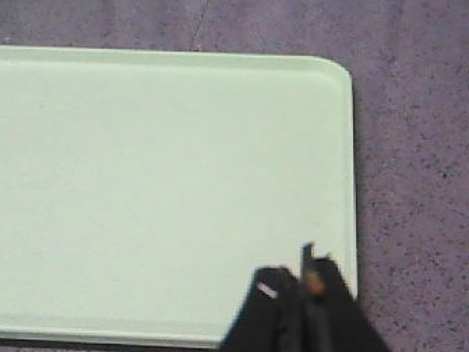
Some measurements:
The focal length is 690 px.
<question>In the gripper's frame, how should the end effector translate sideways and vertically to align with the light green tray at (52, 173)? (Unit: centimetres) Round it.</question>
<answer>Shift 15 centimetres left and 10 centimetres down.</answer>
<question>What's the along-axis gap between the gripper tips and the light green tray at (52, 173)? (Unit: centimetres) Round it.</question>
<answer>Something like 28 centimetres.</answer>
